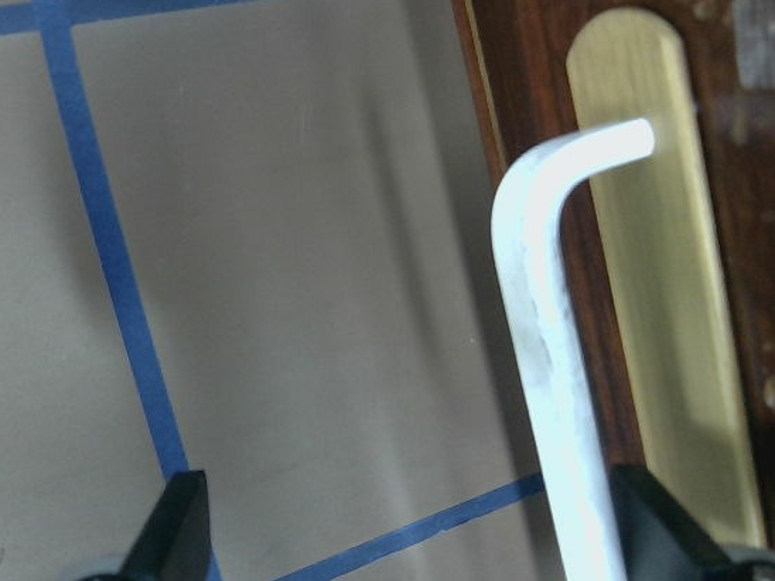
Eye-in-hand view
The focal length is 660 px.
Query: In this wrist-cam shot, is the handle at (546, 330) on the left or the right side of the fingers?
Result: right
